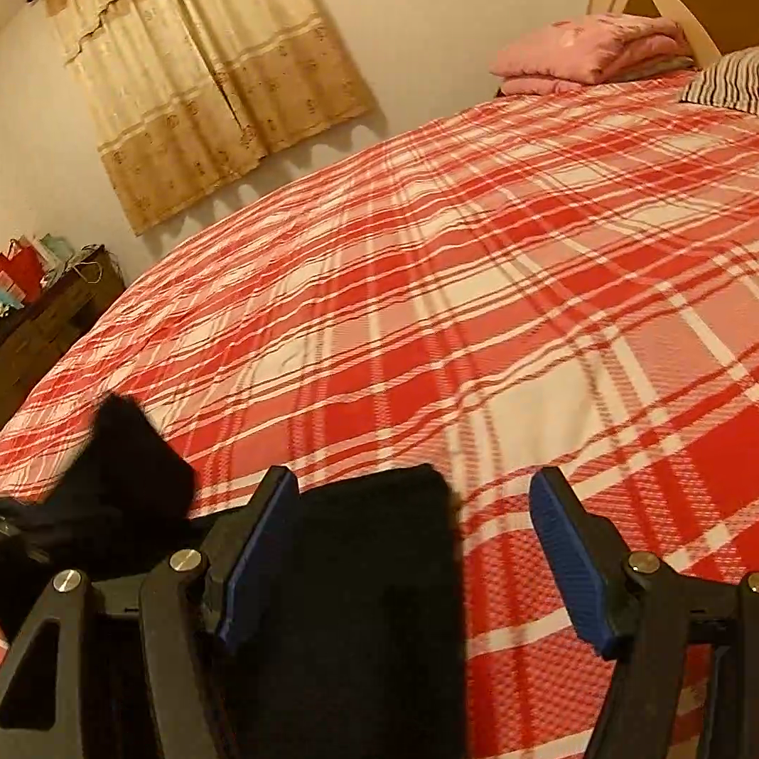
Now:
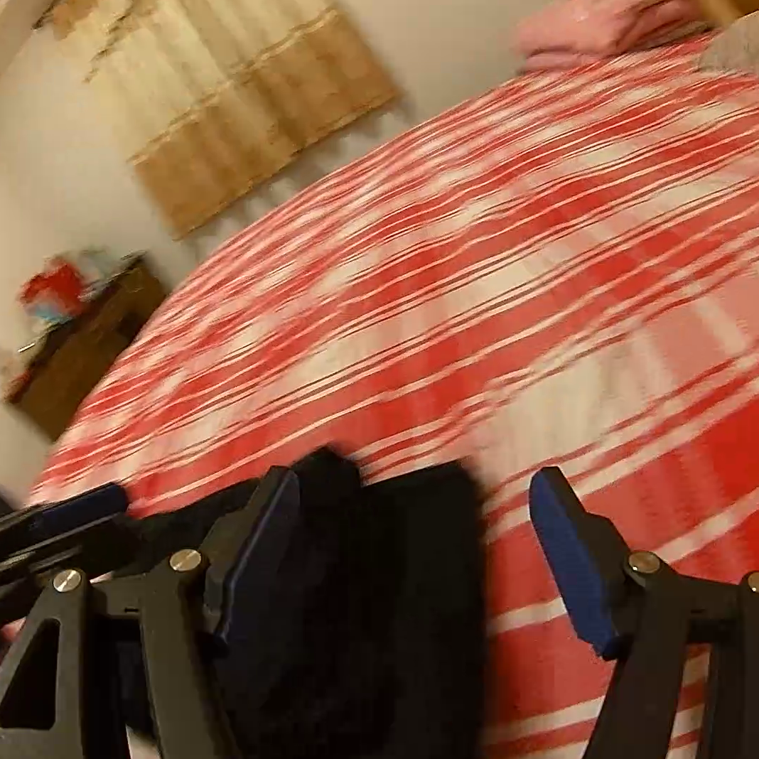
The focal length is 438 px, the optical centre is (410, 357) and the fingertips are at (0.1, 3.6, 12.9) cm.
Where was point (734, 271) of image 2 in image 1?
[718, 286]
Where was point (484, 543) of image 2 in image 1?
[460, 551]
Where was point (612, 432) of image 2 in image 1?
[597, 440]
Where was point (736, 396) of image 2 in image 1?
[728, 406]
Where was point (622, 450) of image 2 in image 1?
[608, 458]
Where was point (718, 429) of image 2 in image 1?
[711, 437]
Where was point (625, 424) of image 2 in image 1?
[610, 432]
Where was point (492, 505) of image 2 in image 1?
[470, 512]
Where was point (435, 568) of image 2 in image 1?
[403, 578]
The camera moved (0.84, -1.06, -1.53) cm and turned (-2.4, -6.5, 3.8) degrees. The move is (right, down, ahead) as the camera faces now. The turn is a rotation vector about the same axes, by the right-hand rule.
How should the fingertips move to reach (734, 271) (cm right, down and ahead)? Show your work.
Same point in image 1: (718, 286)
Lens distortion: too large to triangulate
Depth: about 17.2 cm
Right of the camera: about 16.3 cm
Down from the camera: about -4.3 cm
Offset = (right, down, depth) - fingertips = (16.3, -4.3, 17.2) - (0.1, 3.6, 12.9) = (16.2, -7.9, 4.3) cm
Between the fingers? no
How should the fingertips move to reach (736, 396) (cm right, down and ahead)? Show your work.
Same point in image 1: (728, 406)
Lens distortion: large, but it has little effect on this depth
Without the rotation = (728, 406) rotated by (2.4, 6.5, -3.8) degrees = (812, 366)
Parallax in x = 812 - 736 = 76 px
Pixels from centre = 812 - 410 = 402 px
Depth = (focal length * move right - pixels from centre * move ahead) / parallax = (438 * 0.84 - 402 * (-1.53)) / 76 = (367.92 - (-615.06)) / 76 = 982.98 / 76 = 12.9 cm
Right of the camera: about 12.1 cm
Down from the camera: about 1.5 cm
Offset = (right, down, depth) - fingertips = (12.1, 1.5, 12.9) - (0.1, 3.6, 12.9) = (12.0, -2.1, 0.0) cm
Between the fingers? no
